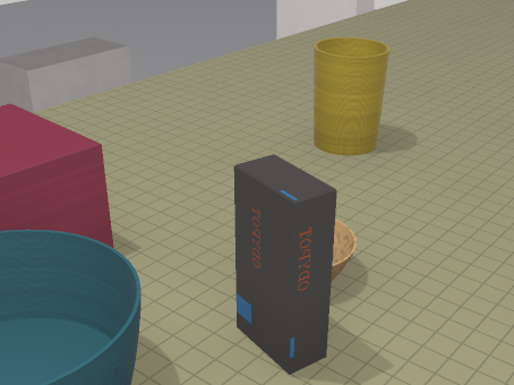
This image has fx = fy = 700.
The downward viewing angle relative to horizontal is 26 deg.
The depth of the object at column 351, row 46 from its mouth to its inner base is 63 millimetres.
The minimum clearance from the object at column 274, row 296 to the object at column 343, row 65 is 191 millimetres.
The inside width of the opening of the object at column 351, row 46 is 48 millimetres.
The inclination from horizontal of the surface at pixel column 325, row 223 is 90 deg.
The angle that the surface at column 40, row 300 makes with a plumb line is 13 deg.
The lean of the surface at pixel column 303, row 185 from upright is 90 deg.
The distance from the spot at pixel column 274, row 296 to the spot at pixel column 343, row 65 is 227 millimetres.
